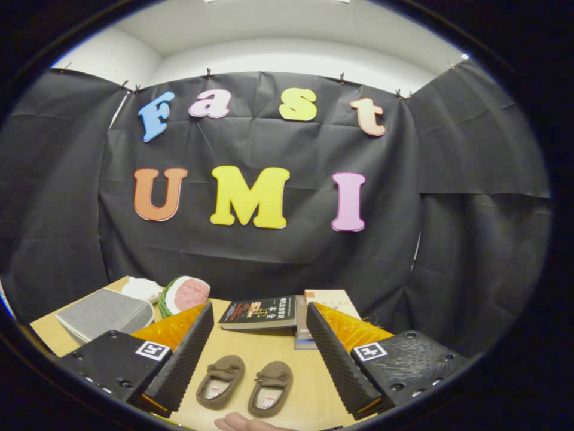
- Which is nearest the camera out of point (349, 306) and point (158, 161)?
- Point (349, 306) sits closer.
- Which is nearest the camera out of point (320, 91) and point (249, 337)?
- Point (249, 337) sits closer.
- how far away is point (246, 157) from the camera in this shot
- It's roughly 85.5 centimeters from the lens.
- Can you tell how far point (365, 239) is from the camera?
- The camera is 87.6 centimeters from point (365, 239).
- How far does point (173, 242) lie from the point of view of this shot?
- Approximately 84.7 centimeters.
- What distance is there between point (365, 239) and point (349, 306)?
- Around 43.4 centimeters, point to point.
